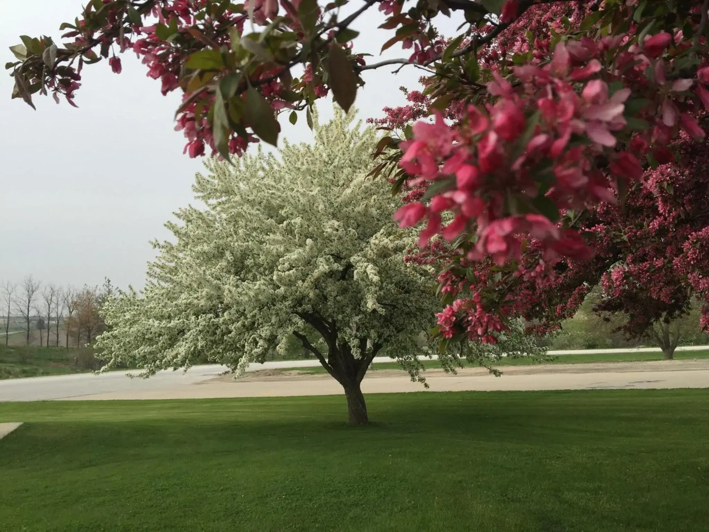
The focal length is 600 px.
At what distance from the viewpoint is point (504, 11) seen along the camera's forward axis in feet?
7.61

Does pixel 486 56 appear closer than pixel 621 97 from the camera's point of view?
No

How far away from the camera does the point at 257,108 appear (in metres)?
1.39

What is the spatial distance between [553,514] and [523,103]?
19.1 ft

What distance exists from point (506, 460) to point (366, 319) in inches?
134

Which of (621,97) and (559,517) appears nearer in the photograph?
(621,97)

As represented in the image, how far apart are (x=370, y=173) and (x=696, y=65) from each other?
66.5 inches

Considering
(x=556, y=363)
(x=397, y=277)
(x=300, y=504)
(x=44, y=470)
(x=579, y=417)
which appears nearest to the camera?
(x=300, y=504)

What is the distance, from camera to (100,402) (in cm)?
2100

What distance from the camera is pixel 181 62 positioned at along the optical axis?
2320 millimetres

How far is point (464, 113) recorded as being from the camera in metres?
3.09

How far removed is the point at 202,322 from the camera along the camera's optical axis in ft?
33.9

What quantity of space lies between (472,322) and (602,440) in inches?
317

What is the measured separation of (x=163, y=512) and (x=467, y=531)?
326cm

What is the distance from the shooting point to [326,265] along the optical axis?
33.3 feet

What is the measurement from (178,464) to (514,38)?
7288mm

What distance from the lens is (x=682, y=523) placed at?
5.78 metres

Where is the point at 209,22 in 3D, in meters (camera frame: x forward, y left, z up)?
(2.49, 0.60, 1.01)

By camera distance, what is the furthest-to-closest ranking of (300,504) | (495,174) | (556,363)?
(556,363) > (300,504) > (495,174)

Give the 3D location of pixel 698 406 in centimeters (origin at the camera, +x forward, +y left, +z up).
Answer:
(1405, -807, -331)

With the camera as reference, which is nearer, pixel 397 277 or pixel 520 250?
pixel 520 250

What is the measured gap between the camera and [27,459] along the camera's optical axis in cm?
985

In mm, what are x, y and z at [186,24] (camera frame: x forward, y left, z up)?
(2908, 815, 1175)
